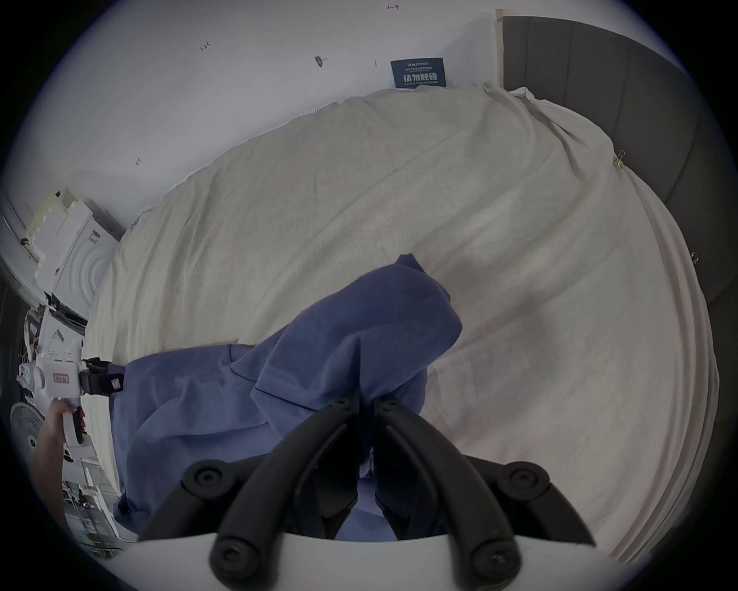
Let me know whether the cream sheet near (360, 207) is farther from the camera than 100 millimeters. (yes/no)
Yes.
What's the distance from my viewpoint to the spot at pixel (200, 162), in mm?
645 millimeters from the camera.
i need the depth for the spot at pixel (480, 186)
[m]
It's 0.185 meters away.
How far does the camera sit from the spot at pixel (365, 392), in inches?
3.9 inches.
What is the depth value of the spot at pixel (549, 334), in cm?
11.8 centimeters.
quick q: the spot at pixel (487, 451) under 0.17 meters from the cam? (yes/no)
Yes.
